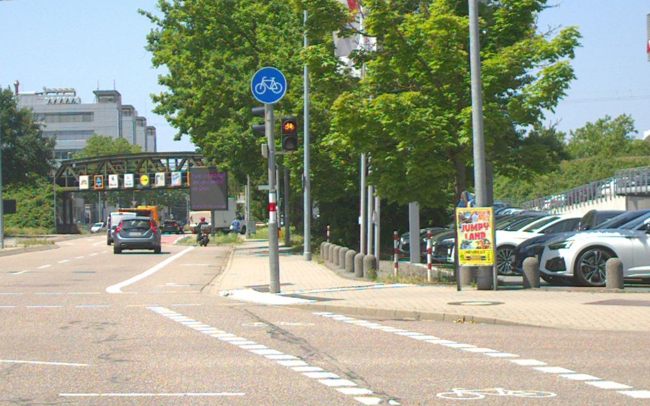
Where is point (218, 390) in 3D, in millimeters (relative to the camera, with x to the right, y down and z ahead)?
(-819, 1439, 15267)

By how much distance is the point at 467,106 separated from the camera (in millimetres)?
34365

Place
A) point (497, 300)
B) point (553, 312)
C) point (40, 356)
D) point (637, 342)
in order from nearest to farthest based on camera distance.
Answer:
1. point (40, 356)
2. point (637, 342)
3. point (553, 312)
4. point (497, 300)

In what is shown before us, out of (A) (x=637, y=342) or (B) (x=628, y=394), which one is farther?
(A) (x=637, y=342)

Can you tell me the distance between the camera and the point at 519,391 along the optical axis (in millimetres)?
15125

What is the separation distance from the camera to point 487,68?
34.6 meters

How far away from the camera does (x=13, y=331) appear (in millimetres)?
22899

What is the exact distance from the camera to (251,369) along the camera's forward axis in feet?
56.6

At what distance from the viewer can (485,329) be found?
23.0 m

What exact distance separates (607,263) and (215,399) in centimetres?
1871

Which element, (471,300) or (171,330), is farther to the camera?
(471,300)

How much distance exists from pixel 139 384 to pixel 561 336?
7.10 metres

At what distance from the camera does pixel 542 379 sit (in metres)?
16.1

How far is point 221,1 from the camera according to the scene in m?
65.2

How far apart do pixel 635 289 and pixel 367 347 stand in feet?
32.6

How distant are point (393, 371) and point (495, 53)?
13.8 m

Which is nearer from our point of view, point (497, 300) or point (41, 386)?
point (41, 386)

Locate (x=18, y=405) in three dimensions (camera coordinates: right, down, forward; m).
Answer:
(-2.22, 1.45, 14.26)

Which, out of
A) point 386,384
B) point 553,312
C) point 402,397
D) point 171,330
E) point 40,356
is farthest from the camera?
point 553,312

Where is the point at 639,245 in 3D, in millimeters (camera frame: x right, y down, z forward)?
(5135, 689, 32539)

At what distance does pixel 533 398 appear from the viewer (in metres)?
14.7

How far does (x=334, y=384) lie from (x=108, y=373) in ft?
7.11

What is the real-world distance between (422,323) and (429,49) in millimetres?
9904
